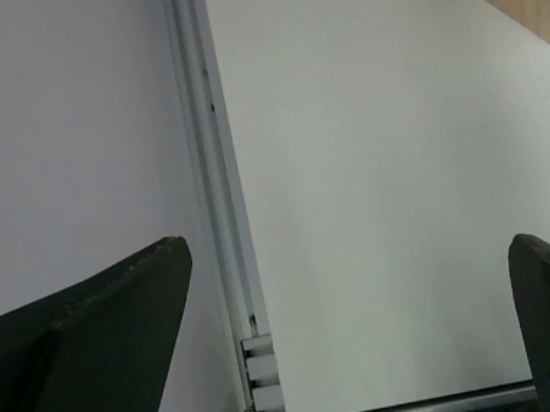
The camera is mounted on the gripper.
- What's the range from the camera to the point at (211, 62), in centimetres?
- Approximately 62.5 cm.
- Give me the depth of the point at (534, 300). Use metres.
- Approximately 0.122 m.
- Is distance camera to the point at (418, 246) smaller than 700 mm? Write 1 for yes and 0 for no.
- 1
